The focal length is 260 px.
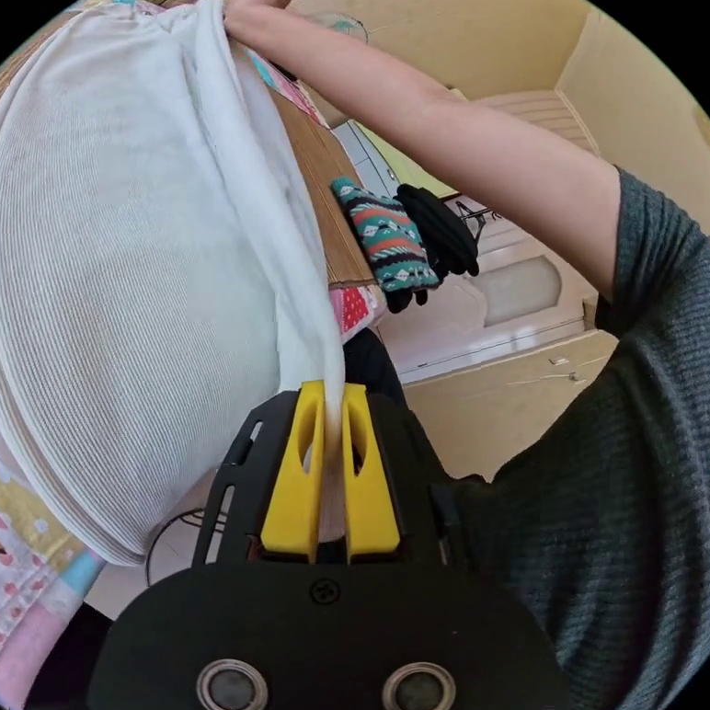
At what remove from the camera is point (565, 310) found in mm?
2406

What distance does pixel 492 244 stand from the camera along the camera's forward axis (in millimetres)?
2467

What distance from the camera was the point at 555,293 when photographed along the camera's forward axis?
240.2cm

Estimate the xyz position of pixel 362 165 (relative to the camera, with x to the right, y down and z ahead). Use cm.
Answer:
(9.5, -177.6, 209.5)

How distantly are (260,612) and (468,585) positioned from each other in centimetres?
4.6

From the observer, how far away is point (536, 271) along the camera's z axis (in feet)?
7.924

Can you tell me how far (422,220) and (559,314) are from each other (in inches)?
96.98

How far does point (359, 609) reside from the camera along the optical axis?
0.037 meters

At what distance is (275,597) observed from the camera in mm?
38

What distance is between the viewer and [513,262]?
97.31 inches

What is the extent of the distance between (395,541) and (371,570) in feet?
0.050

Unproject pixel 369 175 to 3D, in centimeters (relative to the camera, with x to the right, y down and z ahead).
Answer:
(15.0, -166.6, 211.6)

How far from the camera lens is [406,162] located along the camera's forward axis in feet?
6.624

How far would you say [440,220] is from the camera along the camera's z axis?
3.441ft

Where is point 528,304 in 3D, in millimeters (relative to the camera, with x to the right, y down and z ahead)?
(1939, -608, 2558)
